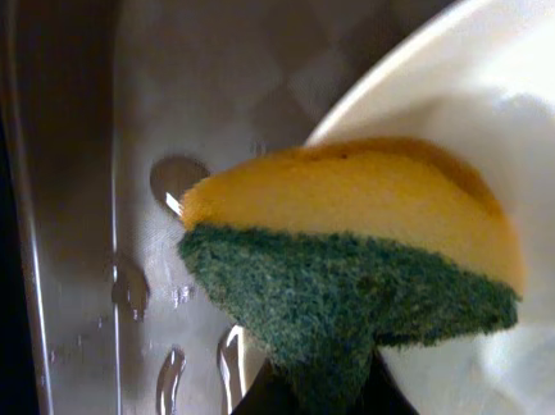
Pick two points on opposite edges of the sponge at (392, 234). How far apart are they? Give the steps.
Physical size ≈ 5.7 cm
Endpoints: (234, 316), (486, 187)
Size in the image = √((486 − 234)² + (316 − 187)²) = 283 px
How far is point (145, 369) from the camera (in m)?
0.124
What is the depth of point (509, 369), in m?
0.098
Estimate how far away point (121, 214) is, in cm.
10.7
